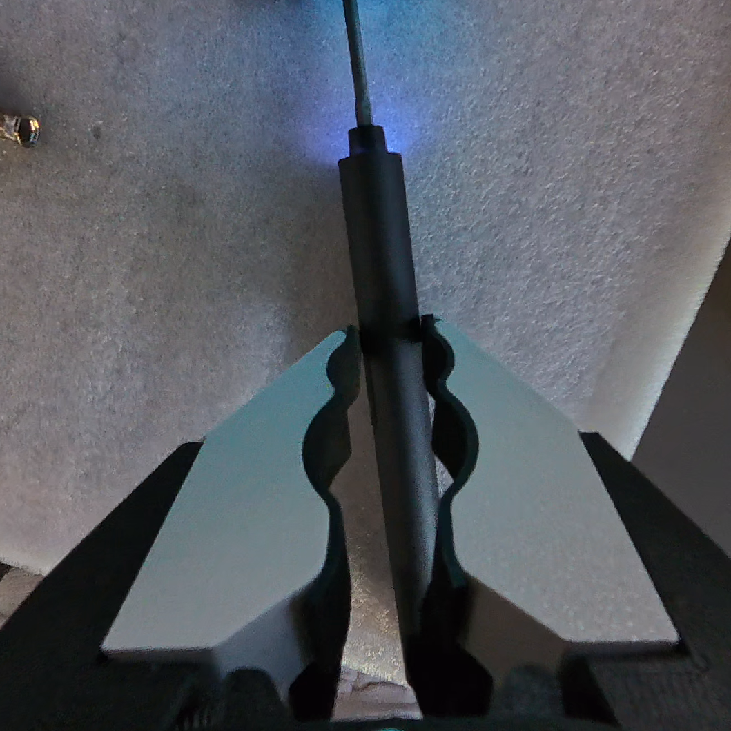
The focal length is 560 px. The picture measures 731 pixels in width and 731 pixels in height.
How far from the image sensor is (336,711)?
18.8 cm

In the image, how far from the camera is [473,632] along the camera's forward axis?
69 millimetres

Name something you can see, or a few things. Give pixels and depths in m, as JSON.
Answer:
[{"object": "slim black cylindrical driver", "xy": [384, 289], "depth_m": 0.144}]

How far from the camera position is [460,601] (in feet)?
0.23

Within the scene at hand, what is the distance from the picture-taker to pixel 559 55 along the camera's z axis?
0.14m

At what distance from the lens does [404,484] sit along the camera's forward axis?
0.499 ft

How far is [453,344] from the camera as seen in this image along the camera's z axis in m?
0.12

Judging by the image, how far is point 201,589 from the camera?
71 mm
